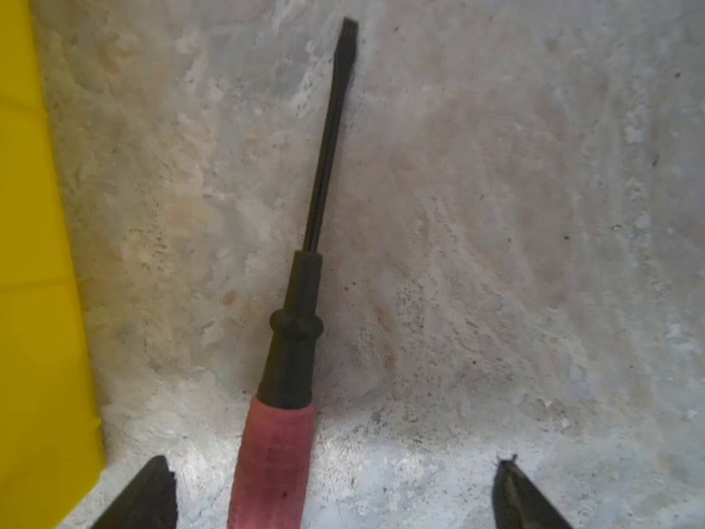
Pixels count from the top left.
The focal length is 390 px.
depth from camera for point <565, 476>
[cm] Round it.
13
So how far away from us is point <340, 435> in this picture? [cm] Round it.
13
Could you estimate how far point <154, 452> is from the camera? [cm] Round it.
13
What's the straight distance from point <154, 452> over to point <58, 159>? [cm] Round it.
9
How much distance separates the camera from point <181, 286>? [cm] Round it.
13
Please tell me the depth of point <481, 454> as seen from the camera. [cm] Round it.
13
